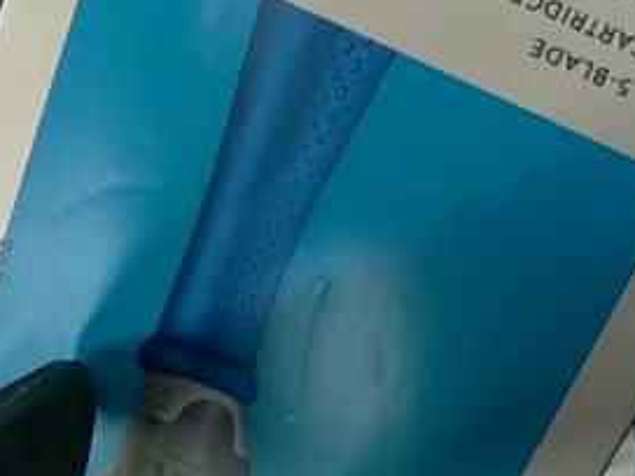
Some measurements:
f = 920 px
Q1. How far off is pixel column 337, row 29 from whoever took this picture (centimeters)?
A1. 12.6 cm

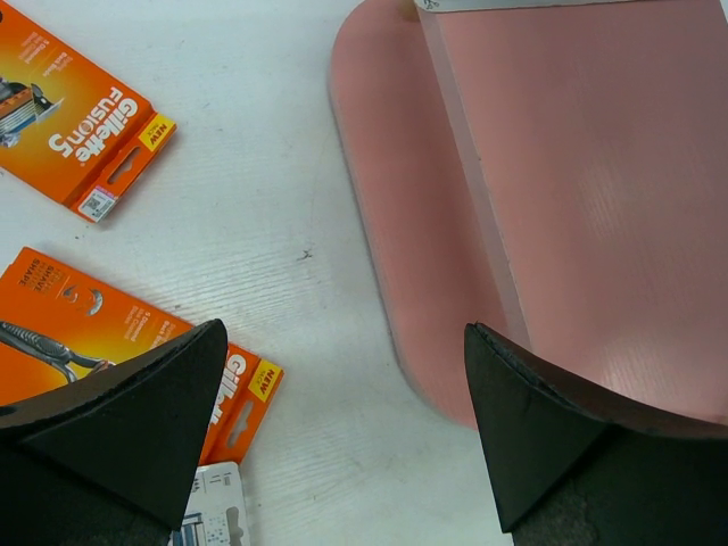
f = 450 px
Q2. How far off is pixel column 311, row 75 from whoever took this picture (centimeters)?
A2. 39.1 cm

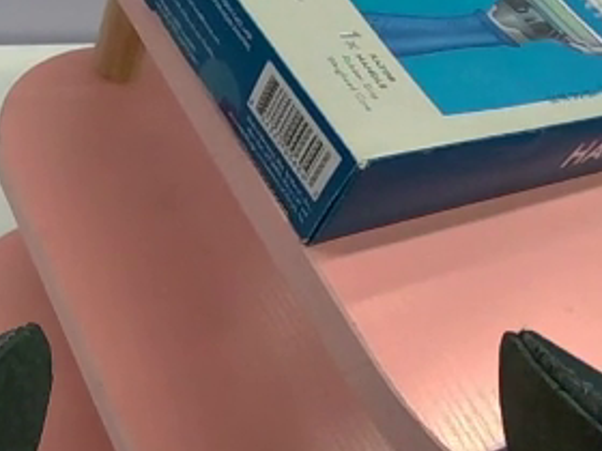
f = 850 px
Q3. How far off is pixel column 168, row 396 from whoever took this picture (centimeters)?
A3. 38.2 cm

